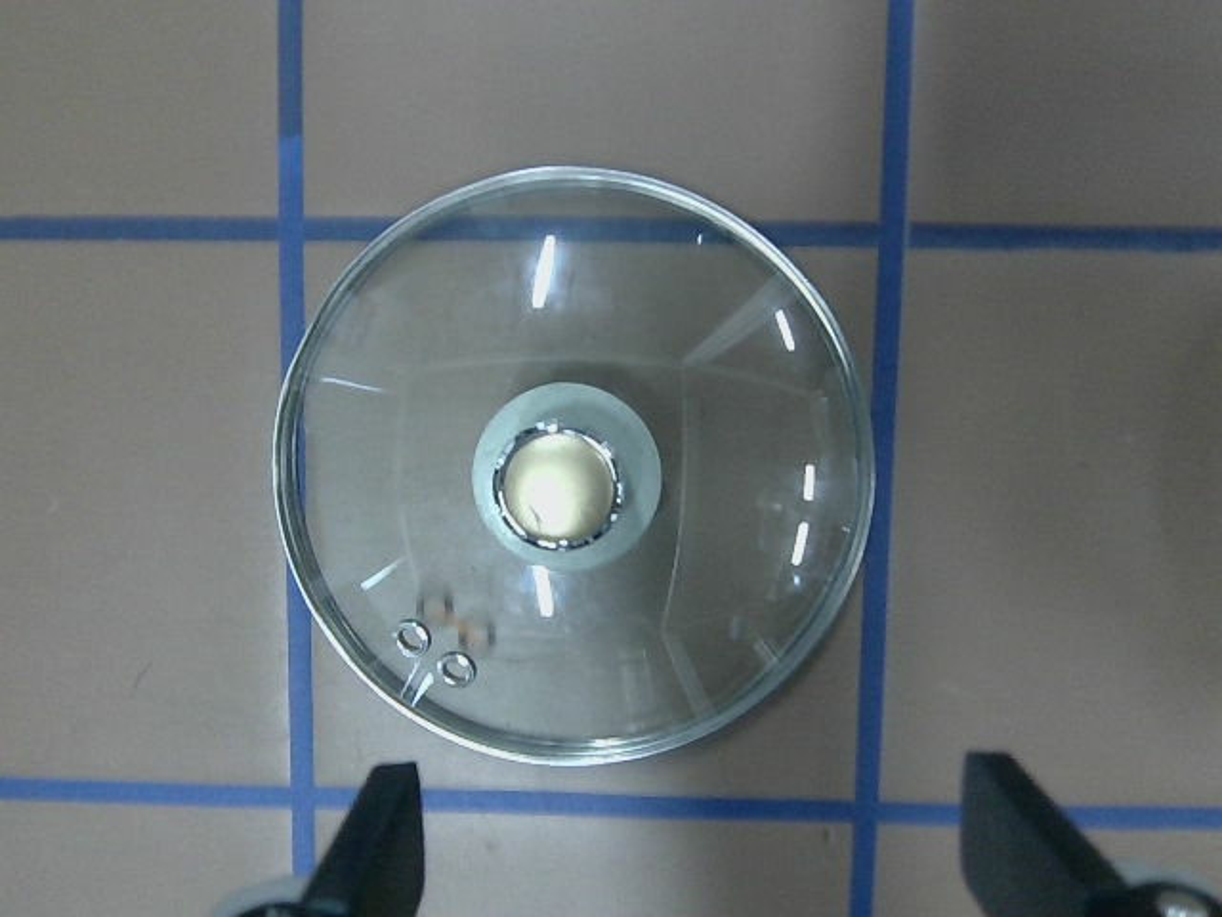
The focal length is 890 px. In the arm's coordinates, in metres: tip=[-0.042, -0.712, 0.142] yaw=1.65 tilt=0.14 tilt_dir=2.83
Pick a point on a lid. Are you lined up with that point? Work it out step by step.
Lid: at (631, 650)
Spot straight below the gripper: (625, 616)
Error right in the picture ≈ 0.002 m
Error up in the picture ≈ -0.013 m
Picture right, in the arm's axes = (cos(yaw), sin(yaw)) = (cos(1.65), sin(1.65)) = (-0.079, 0.997)
Picture up, in the arm's axes = (-sin(yaw), cos(yaw)) = (-0.997, -0.079)
Move = error right × picture right + error up × picture up = 0.002 × (-0.079, 0.997) + (-0.013) × (-0.997, -0.079) = (0.013, 0.003) m
Goal = tip + move = (-0.042, -0.712) + (0.013, 0.003) = (-0.029, -0.709) m
Length of the move = √(0.013² + 0.003²) = 0.013 m
Lined up (within 0.02 m)? 0.013 < 0.02, so yes
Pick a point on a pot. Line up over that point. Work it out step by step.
Pot: at (382, 342)
Spot straight below the gripper: (625, 616)
Error right in the picture ≈ -0.093 m
Error up in the picture ≈ 0.110 m
Picture right, in the arm's axes = (cos(yaw), sin(yaw)) = (cos(1.65), sin(1.65)) = (-0.079, 0.997)
Picture up, in the arm's axes = (-sin(yaw), cos(yaw)) = (-0.997, -0.079)
Move = error right × picture right + error up × picture up = -0.093 × (-0.079, 0.997) + 0.110 × (-0.997, -0.079) = (-0.102, -0.101) m
Goal = tip + move = (-0.042, -0.712) + (-0.102, -0.101) = (-0.144, -0.813) m
Length of the move = √((-0.102)² + (-0.101)²) = 0.144 m
Lined up already (within 0.02 m)? 0.144 ≥ 0.02, so no
